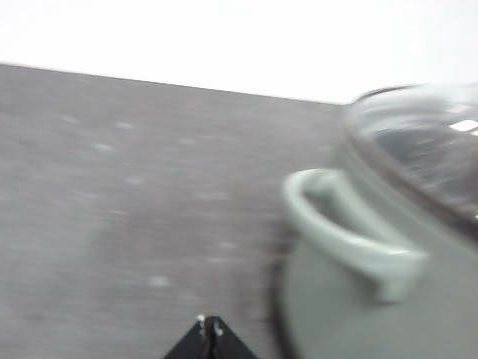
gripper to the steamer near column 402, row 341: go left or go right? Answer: Right.
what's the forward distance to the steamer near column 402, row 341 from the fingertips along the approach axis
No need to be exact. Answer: 5 centimeters.
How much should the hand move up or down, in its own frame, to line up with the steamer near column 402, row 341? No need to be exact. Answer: 3 centimeters down.
